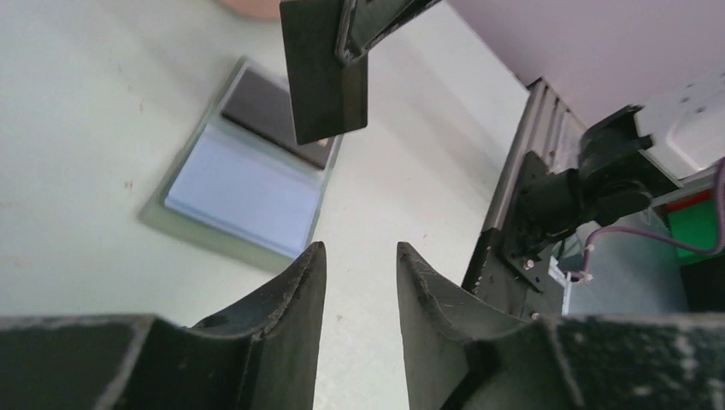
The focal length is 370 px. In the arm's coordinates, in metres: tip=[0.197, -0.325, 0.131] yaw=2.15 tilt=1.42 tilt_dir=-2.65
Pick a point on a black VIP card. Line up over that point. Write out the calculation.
Black VIP card: pixel (257, 108)
Where the gripper would land: (267, 311)
Offset right in the image ≈ -0.034 m
Offset up in the image ≈ 0.144 m
Image right, in the arm's axes = (cos(yaw), sin(yaw)) = (cos(2.15), sin(2.15)) = (-0.547, 0.837)
Image up, in the arm's axes = (-sin(yaw), cos(yaw)) = (-0.837, -0.547)
Move = offset right × image right + offset up × image up = -0.034 × (-0.547, 0.837) + 0.144 × (-0.837, -0.547) = (-0.102, -0.107) m
New position = tip + move = (0.197, -0.325) + (-0.102, -0.107) = (0.095, -0.432) m
Distance to move = √((-0.102)² + (-0.107)²) = 0.148 m
Lined up before moving (within 0.02 m)? 0.148 ≥ 0.02, so no
